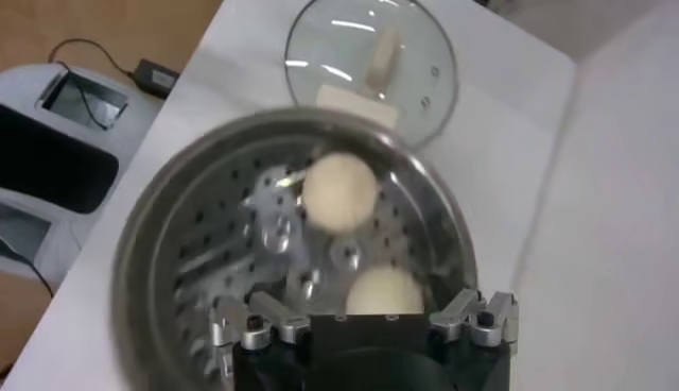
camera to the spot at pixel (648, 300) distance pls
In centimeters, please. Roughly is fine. 37 centimeters.
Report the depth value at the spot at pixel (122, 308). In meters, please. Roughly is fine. 0.25 meters.
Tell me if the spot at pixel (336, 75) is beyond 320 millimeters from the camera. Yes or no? Yes.
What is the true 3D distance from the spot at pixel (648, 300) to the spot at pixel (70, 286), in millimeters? 678 millimeters.
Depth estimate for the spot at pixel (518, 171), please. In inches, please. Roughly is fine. 23 inches.
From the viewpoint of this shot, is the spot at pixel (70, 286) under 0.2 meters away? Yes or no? No.
